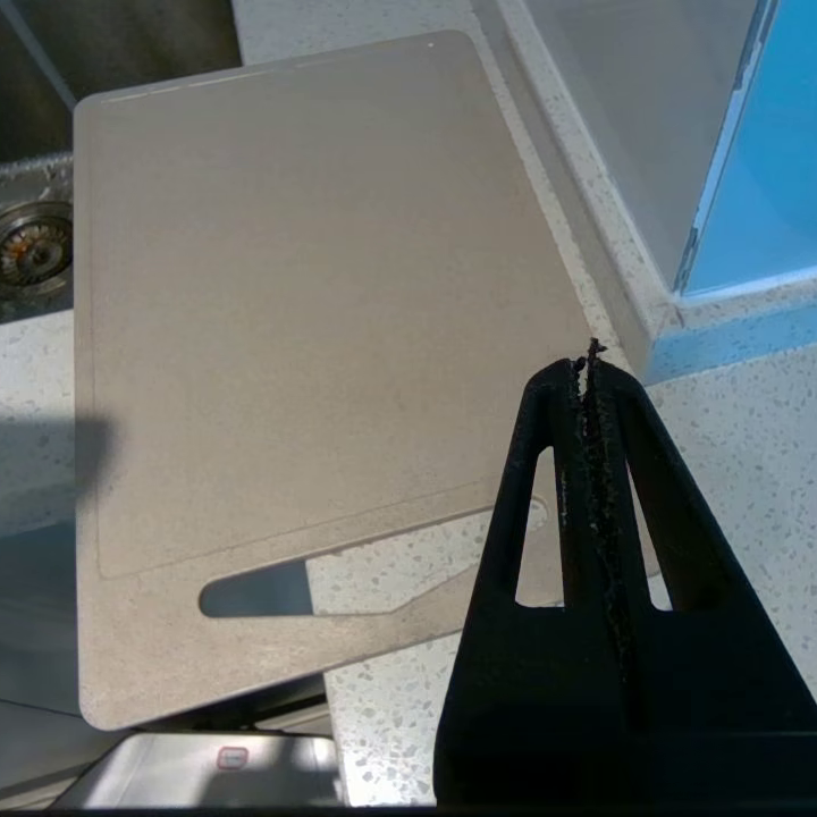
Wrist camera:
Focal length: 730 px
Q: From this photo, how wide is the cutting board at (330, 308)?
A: approx. 24.6 centimeters
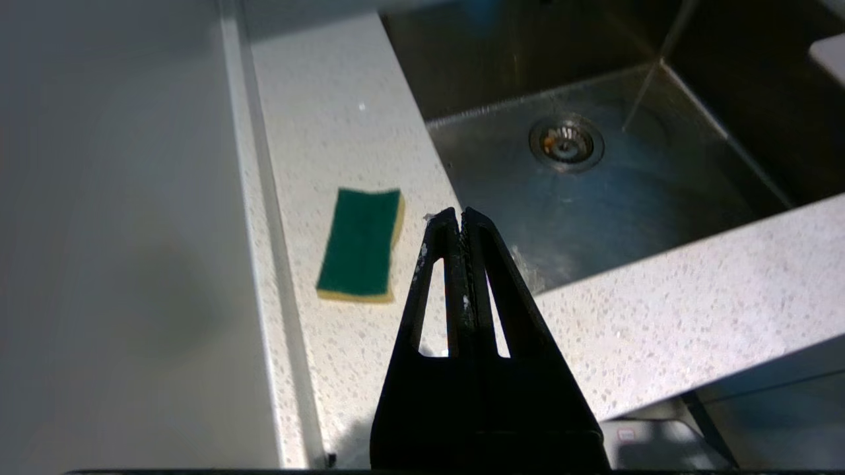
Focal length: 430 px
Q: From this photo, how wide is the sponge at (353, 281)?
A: approx. 5.4 centimeters
